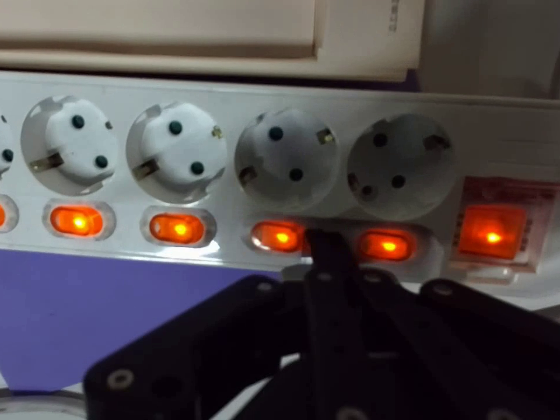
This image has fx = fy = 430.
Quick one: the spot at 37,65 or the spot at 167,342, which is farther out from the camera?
The spot at 37,65

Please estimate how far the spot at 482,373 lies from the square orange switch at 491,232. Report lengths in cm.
Approximately 10.1 cm

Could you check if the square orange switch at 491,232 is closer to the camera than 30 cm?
Yes

